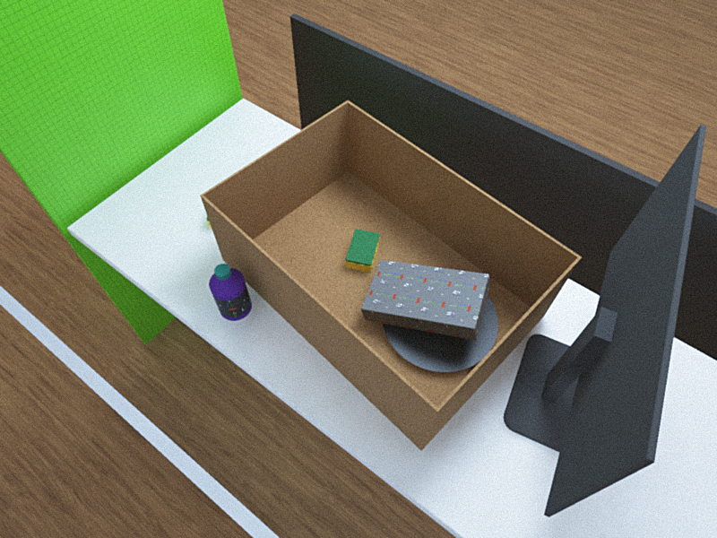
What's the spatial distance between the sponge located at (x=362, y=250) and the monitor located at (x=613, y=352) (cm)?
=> 57.3 centimeters
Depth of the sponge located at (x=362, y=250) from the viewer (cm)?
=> 117.6 centimeters
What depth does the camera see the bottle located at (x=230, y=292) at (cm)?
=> 103.2 centimeters
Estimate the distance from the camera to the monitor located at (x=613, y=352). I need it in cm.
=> 75.9 centimeters
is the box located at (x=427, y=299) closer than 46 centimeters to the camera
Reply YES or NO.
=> NO
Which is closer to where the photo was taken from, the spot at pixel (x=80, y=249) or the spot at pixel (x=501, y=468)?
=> The spot at pixel (x=501, y=468)
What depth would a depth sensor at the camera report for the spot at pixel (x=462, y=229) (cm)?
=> 114.8 centimeters
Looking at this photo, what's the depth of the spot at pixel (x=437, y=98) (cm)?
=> 137.5 centimeters
